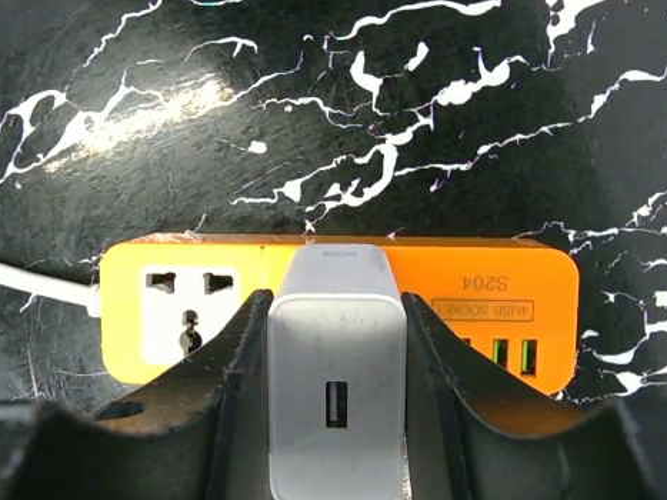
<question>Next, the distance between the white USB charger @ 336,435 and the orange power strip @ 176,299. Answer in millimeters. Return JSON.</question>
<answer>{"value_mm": 84}</answer>
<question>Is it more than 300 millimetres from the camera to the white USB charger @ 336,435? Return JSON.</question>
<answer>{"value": false}</answer>
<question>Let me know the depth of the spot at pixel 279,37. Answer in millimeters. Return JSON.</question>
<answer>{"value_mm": 206}</answer>
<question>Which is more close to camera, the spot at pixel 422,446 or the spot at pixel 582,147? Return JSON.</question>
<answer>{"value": "spot at pixel 422,446"}</answer>
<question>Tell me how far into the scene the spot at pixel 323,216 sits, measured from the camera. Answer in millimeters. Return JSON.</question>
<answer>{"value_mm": 213}</answer>
